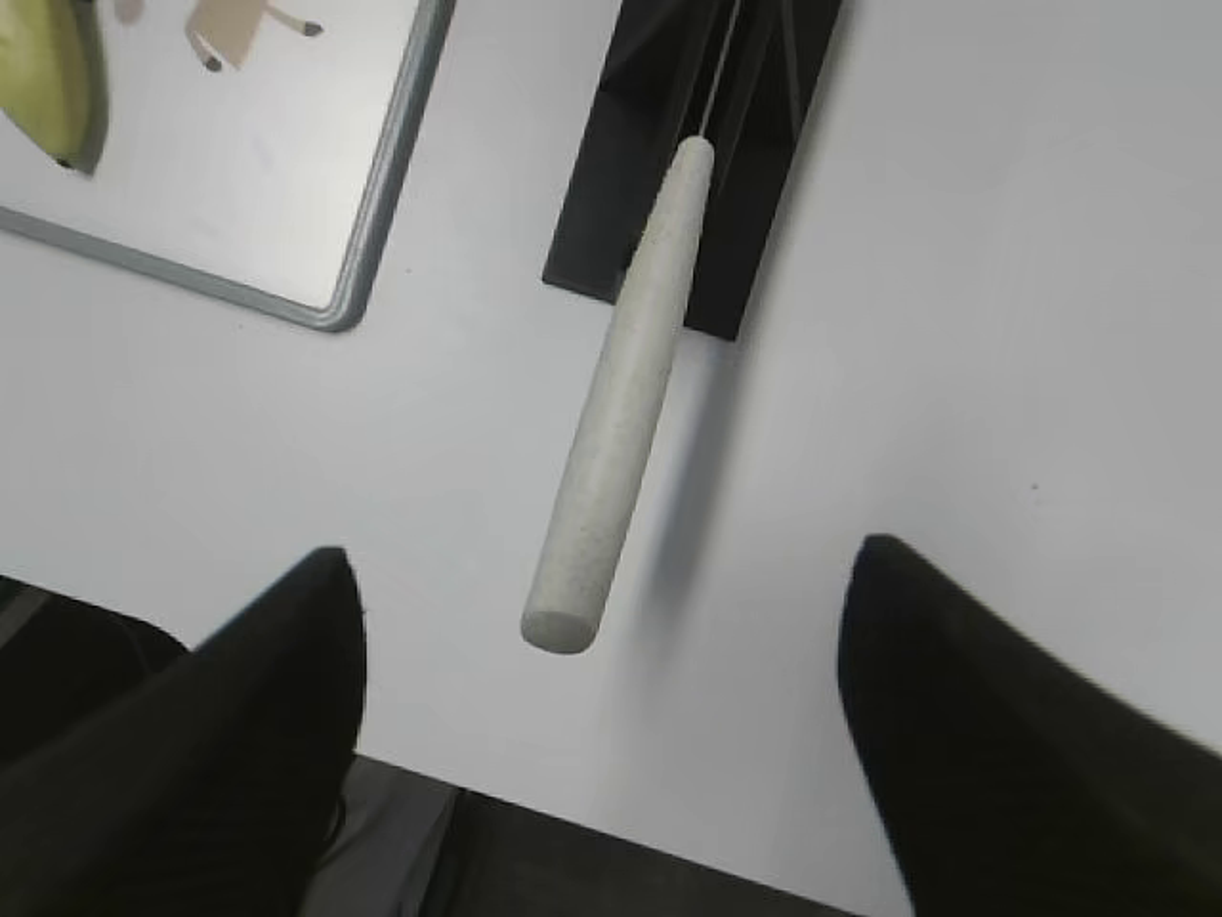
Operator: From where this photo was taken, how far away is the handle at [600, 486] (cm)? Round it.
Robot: 22 cm.
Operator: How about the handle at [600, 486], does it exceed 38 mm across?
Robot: Nope.
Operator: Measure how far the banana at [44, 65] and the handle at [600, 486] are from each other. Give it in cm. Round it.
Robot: 25 cm.
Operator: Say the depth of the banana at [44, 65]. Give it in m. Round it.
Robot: 0.32 m.
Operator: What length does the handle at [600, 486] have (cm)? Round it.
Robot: 13 cm.
